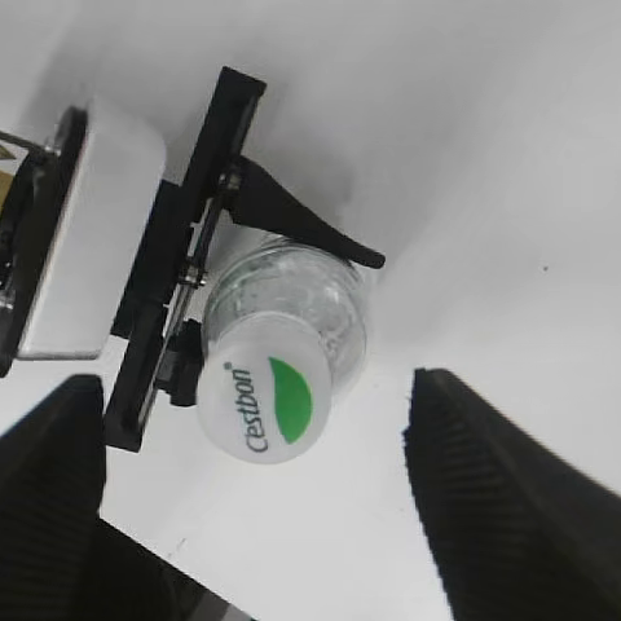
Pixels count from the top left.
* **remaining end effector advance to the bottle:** 4 cm.
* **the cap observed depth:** 15 cm.
